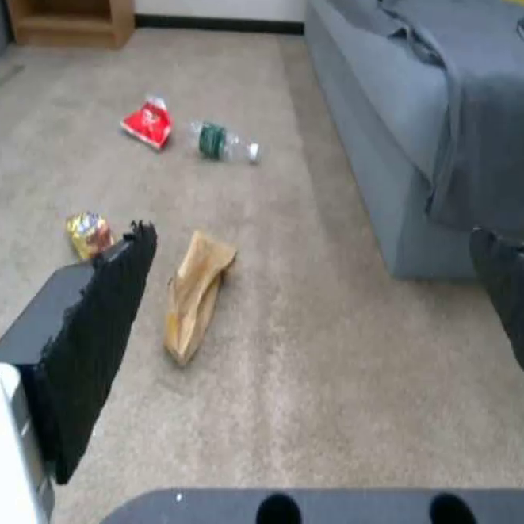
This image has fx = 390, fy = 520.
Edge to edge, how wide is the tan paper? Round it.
Somewhere near 8 cm.
